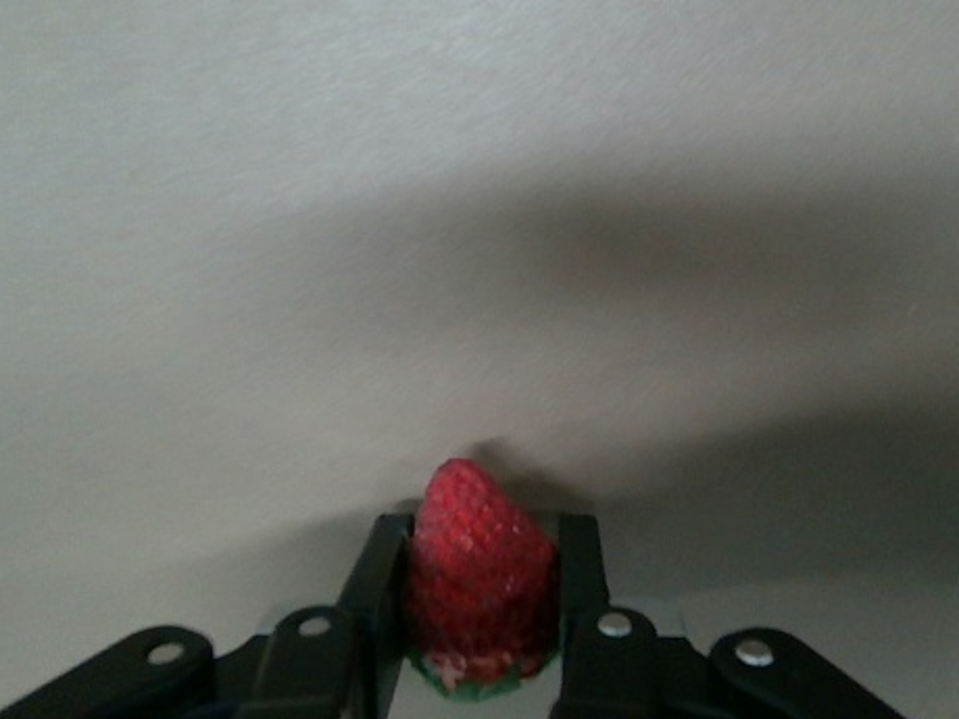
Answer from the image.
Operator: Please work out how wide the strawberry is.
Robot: Roughly 2.6 centimetres
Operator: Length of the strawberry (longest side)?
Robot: Roughly 3.8 centimetres
